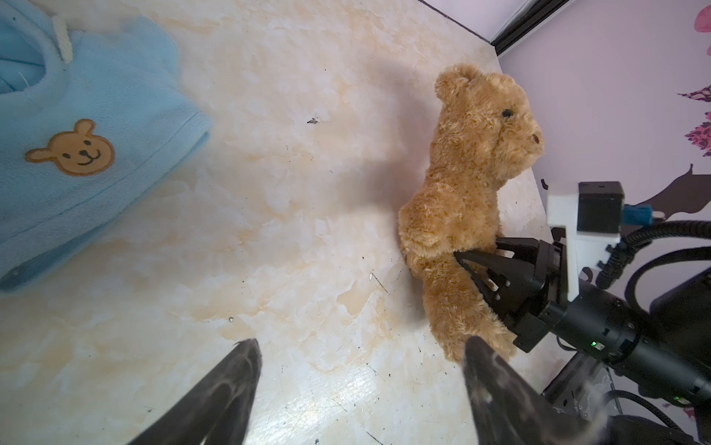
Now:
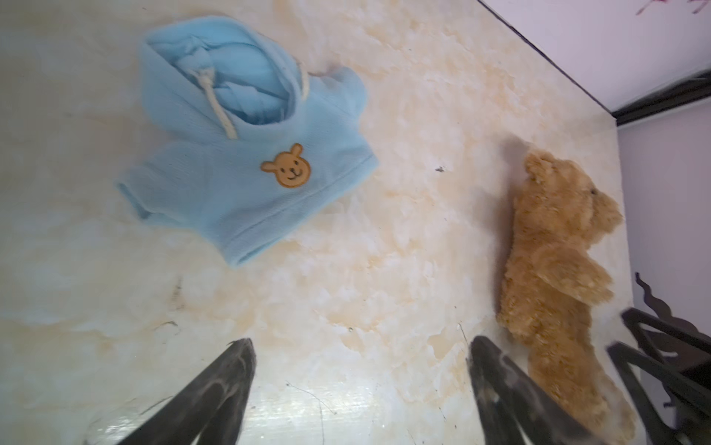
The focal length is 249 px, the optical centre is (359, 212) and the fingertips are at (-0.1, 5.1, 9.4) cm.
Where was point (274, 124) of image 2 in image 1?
[13, 93]
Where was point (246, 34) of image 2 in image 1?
out of view
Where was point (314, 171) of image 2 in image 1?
[118, 148]
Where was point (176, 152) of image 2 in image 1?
out of view
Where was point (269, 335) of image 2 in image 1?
[103, 362]
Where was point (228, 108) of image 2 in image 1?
out of view
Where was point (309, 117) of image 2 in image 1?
[93, 83]
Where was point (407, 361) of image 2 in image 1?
[316, 328]
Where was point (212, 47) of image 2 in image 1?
out of view
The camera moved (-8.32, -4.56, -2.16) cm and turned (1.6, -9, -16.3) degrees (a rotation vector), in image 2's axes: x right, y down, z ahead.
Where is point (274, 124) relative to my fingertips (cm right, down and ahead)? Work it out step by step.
Match in image 1: (13, 93)
Lens distortion: small
Corrected for the turn = (13, 93) rotated by (-1.6, 9, 16.3) degrees = (147, 49)
Disparity in x = 147 − 274 = -127 px
Pixels from centre = 147 − 359 = -212 px
Depth = (focal length × move right − pixels from centre × move ahead) / disparity = (249 × (-8.32) − (-212) × (-2.16)) / (-127) = (-2071.68 − 457.92) / (-127) = -2529.6 / (-127) = 19.9 cm
Right of the camera ≈ -6.8 cm
Down from the camera ≈ -6.6 cm
From the fingertips = (right, down, depth) − fingertips = (-6.8, -6.6, 19.9) − (-0.1, 5.1, 9.4) = (-6.7, -11.7, 10.5) cm
Would closing now pinch that exact spot? no
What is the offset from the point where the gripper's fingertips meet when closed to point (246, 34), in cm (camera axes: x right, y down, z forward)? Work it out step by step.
Match in image 1: out of view, so can't triangulate
Depth ≈ 20.8 cm
Right of the camera ≈ -9.5 cm
Down from the camera ≈ -13.9 cm
From the fingertips = (right, down, depth) − fingertips = (-9.5, -13.9, 20.8) − (-0.1, 5.1, 9.4) = (-9.4, -19.0, 11.4) cm
Would closing now pinch that exact spot? no
